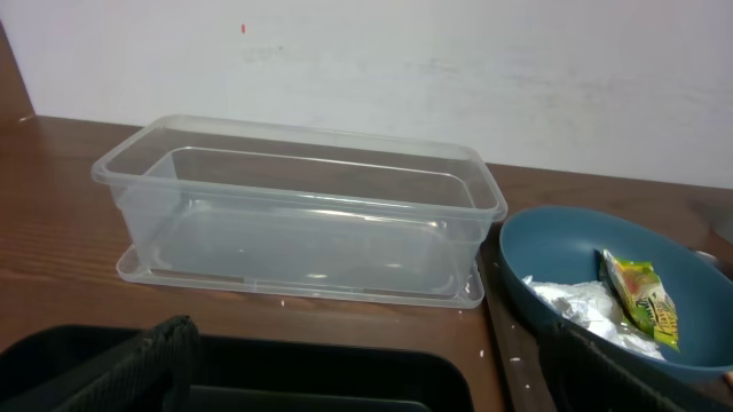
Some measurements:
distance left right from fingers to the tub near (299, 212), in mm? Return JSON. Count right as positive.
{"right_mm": -57}
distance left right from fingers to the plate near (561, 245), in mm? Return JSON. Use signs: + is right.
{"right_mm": 213}
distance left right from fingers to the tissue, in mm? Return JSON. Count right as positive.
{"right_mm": 169}
